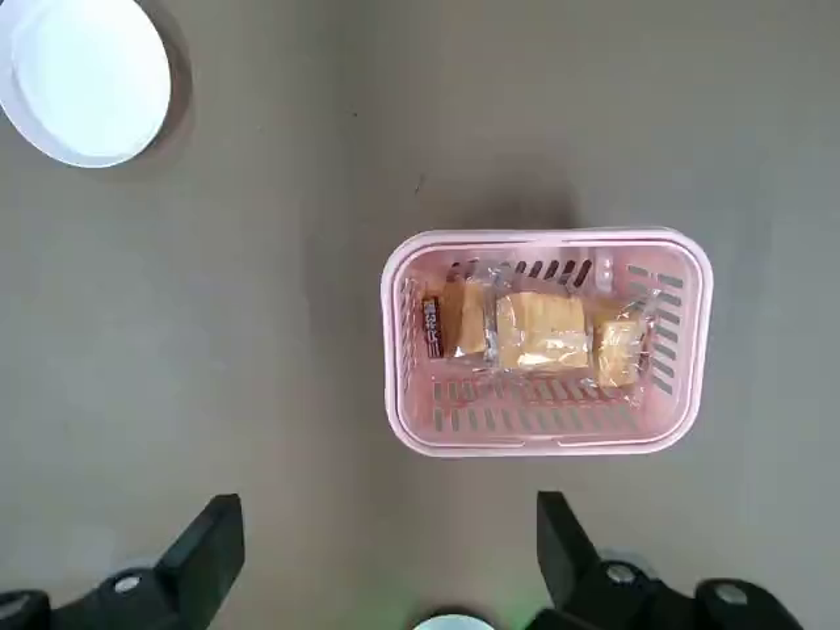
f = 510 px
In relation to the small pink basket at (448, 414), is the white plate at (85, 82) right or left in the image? left
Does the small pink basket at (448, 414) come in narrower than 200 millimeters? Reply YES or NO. NO.
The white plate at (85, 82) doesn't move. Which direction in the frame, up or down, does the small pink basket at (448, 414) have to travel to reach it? up
